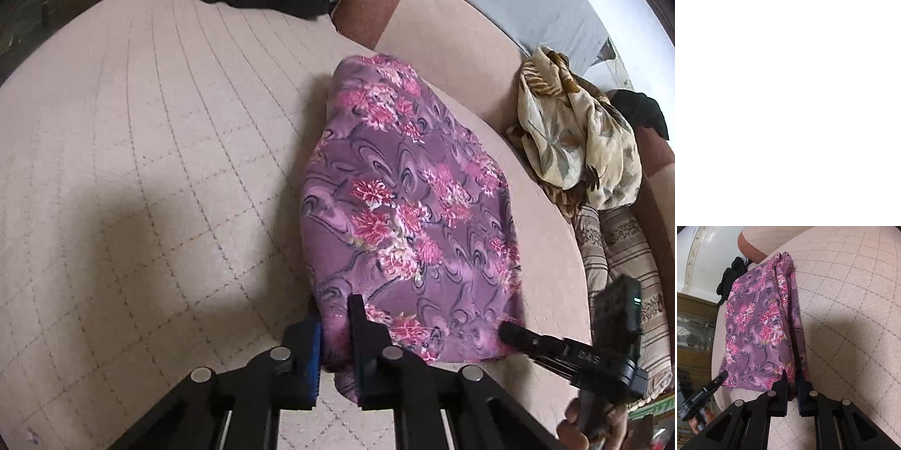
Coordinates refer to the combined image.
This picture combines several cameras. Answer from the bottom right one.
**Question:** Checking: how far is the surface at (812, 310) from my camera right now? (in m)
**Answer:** The surface at (812, 310) sits about 0.160 m away.

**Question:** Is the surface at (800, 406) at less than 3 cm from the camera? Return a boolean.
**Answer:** false

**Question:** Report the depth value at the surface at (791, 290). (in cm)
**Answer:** Estimated at 18.8 cm.

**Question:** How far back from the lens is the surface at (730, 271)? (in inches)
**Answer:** 18.2 in from the camera.

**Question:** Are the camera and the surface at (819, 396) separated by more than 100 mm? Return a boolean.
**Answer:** false

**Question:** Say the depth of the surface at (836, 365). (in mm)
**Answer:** It's 118 mm away.

